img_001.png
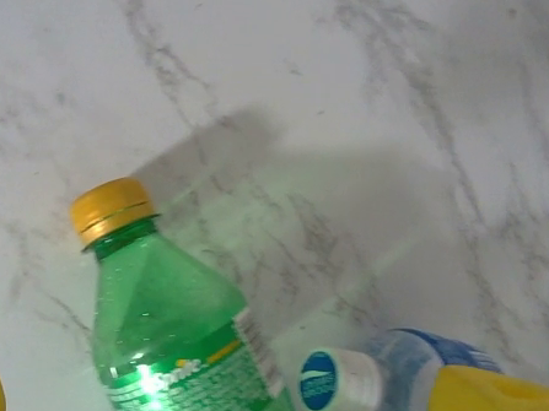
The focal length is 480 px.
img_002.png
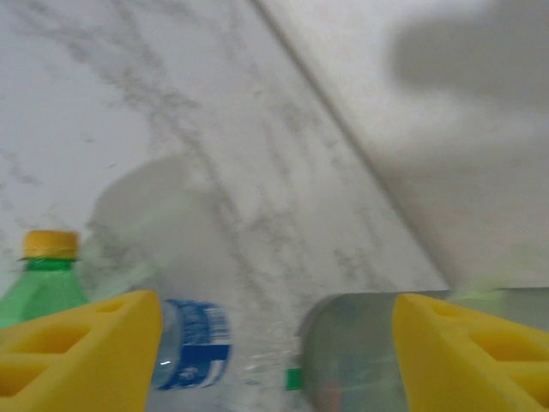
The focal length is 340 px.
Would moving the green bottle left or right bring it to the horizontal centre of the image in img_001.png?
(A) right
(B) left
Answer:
(A) right
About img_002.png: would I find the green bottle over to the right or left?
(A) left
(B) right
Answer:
(A) left
